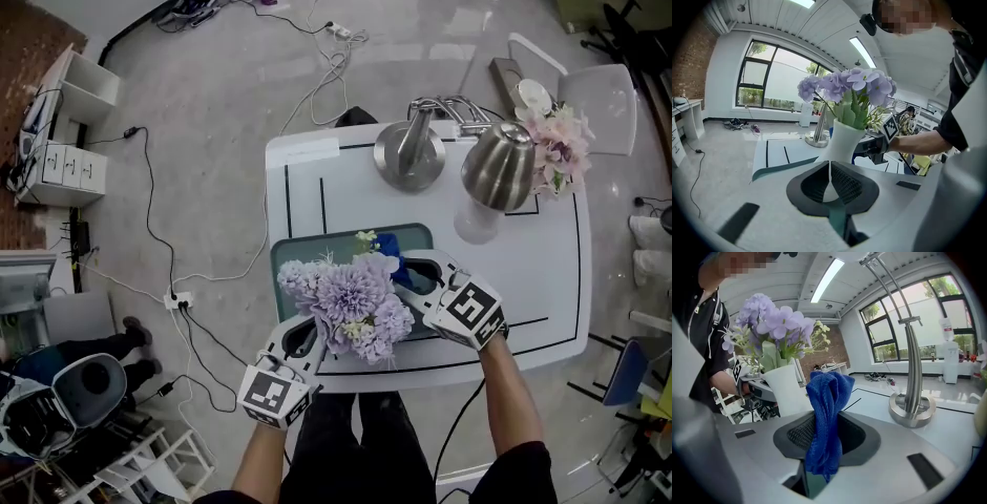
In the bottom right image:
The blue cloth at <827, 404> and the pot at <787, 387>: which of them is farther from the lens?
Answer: Farther: the pot
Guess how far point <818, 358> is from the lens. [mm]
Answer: It's roughly 2882 mm from the lens.
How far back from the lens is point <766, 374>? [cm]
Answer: I'd estimate 10.1 cm.
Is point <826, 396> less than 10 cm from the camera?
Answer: yes
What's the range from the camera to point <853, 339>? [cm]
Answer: 292.3 cm from the camera.
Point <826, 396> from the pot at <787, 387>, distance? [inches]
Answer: That's roughly 2.8 in.
